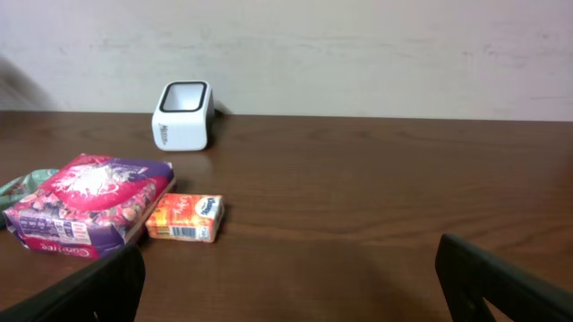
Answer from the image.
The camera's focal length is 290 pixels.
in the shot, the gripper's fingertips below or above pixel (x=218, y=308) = Above.
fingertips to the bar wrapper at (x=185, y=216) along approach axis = 18.1 centimetres.
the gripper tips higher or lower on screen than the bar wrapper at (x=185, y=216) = Lower.
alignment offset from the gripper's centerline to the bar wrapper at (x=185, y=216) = Left 10.5 centimetres / down 11.0 centimetres.
